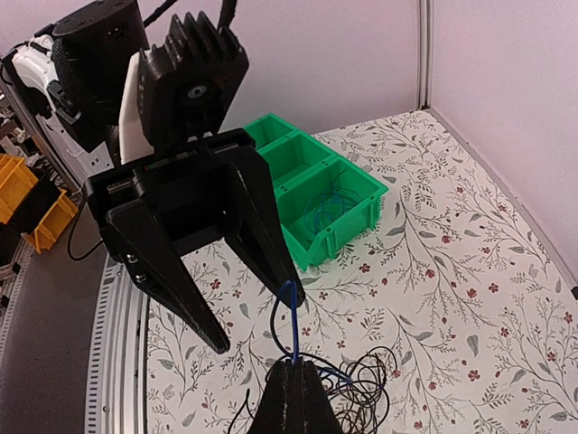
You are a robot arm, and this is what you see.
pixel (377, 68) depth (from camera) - 0.702 m
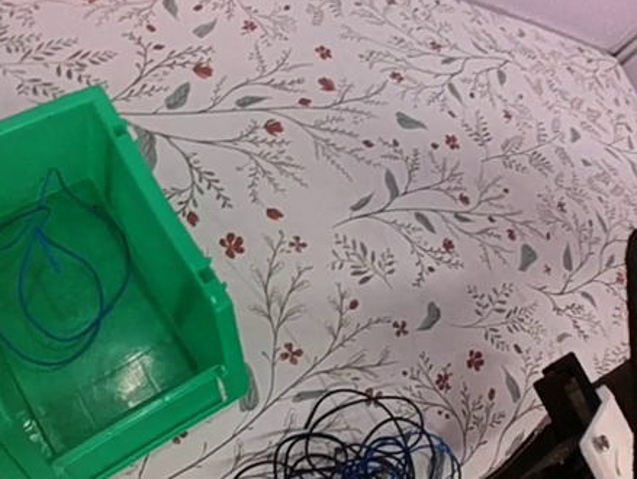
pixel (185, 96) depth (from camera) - 0.352 m
